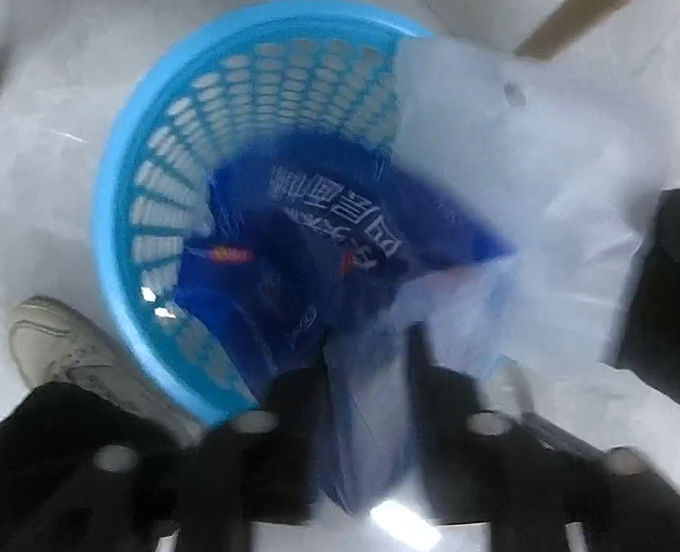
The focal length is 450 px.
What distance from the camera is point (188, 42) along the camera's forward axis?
0.658ft

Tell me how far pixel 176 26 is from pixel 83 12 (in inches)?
4.73

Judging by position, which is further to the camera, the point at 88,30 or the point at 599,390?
the point at 599,390

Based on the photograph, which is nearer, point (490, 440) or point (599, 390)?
point (490, 440)

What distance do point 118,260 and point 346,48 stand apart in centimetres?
18.7

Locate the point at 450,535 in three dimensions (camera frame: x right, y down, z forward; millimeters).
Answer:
(146, 369, 541)

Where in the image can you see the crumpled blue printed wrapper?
(320, 246)

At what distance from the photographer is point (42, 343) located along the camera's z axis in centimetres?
35.6

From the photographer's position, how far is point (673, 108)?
575 millimetres

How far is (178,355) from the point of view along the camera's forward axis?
228 millimetres

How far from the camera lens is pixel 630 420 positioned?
0.557m

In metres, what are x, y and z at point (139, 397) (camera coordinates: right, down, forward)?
(-0.193, 0.120, 0.393)

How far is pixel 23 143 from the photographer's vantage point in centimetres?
38.0

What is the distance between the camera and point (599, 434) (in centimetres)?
54.2

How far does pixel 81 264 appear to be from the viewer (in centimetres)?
40.7

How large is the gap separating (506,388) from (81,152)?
542mm

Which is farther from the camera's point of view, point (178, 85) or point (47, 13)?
point (47, 13)

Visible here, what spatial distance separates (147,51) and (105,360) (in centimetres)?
31.8

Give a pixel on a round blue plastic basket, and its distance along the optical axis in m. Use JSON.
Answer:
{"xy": [130, 202], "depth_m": 0.224}
